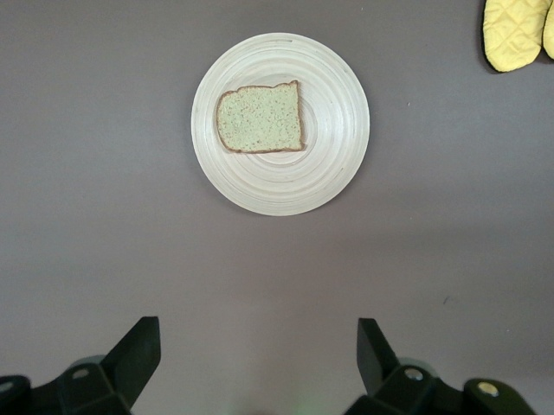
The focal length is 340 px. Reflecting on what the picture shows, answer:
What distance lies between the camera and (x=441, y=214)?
0.62m

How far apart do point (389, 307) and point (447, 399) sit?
0.58 metres

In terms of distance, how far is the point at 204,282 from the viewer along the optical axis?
64.8cm

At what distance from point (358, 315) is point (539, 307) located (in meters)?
0.35

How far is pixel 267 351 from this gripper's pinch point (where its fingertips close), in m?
0.55

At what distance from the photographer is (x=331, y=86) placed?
561 mm

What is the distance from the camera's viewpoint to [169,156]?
0.61 metres

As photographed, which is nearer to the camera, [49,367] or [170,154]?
[170,154]

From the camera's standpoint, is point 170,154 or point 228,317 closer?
point 170,154

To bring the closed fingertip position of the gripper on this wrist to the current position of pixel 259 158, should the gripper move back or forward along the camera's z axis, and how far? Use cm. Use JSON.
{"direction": "forward", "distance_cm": 43.5}

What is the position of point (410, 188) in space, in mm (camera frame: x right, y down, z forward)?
(239, -43, 612)

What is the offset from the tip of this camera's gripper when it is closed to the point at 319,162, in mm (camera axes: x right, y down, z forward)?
(81, -147, 426)

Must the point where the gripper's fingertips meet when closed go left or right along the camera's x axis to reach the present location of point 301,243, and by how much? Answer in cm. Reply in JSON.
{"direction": "right", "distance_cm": 5.2}

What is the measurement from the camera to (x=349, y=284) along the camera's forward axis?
0.64 meters

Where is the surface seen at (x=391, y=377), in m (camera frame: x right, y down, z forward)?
(0.035, 0.053, 0.105)

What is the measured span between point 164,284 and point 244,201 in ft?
0.77

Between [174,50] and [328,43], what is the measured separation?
0.27m

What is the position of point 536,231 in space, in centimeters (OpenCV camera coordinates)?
(47.4, 3.7, 61.4)

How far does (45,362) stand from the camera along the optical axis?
0.68 metres

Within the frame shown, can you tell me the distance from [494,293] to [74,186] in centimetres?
82.3

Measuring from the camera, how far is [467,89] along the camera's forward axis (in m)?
0.58

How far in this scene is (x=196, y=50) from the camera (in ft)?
1.93

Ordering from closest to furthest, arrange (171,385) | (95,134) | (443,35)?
(443,35) → (95,134) → (171,385)

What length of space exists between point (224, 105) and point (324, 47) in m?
0.19

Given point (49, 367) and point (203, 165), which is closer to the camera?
point (203, 165)

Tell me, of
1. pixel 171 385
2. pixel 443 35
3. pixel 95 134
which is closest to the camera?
pixel 443 35

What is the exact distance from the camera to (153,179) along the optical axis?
0.62 meters
